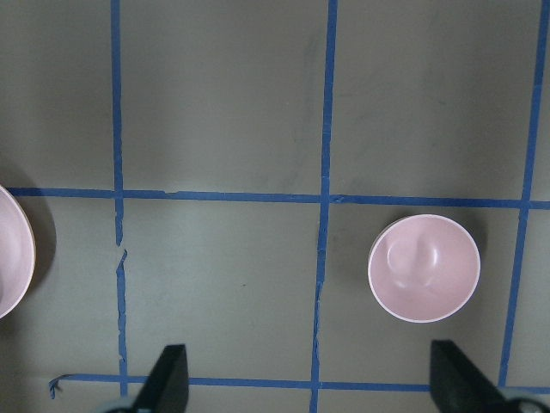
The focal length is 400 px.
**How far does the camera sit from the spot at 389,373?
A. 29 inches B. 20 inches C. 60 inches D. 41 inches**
B

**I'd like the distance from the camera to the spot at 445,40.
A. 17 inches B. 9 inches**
A

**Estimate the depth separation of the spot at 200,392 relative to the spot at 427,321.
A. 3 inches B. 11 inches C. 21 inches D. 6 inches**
A

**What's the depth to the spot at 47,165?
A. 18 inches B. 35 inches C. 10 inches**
A

